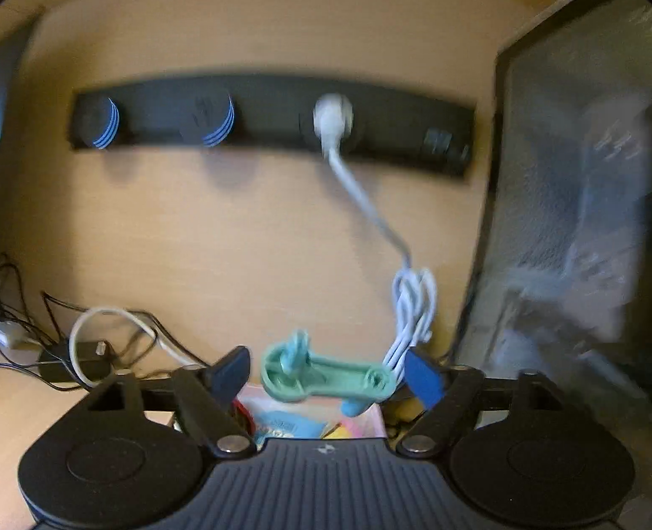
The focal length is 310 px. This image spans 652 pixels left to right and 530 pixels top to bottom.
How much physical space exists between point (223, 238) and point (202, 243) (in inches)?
1.00

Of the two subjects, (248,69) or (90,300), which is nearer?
(248,69)

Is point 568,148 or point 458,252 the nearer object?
point 568,148

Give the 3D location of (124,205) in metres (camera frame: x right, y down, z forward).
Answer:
(-0.236, -0.073, 0.318)

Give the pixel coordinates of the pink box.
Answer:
(363, 422)

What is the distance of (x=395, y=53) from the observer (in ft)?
0.90

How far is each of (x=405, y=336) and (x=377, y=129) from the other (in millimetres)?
205

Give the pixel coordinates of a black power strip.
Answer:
[271, 118]

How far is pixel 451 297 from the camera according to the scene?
1.065 ft

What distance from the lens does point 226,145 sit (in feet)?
1.00

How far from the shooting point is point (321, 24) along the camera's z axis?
0.879 ft

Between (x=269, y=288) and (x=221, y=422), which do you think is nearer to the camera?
(x=221, y=422)

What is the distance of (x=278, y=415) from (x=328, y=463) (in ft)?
0.81

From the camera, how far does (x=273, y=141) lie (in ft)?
0.98

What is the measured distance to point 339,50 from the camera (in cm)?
27.5

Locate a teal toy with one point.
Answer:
(326, 373)

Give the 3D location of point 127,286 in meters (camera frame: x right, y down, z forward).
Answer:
(-0.243, 0.023, 0.336)

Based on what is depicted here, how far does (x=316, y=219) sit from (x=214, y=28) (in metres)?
0.25

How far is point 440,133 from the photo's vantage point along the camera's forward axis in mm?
281

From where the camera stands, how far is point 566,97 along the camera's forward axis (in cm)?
13.7
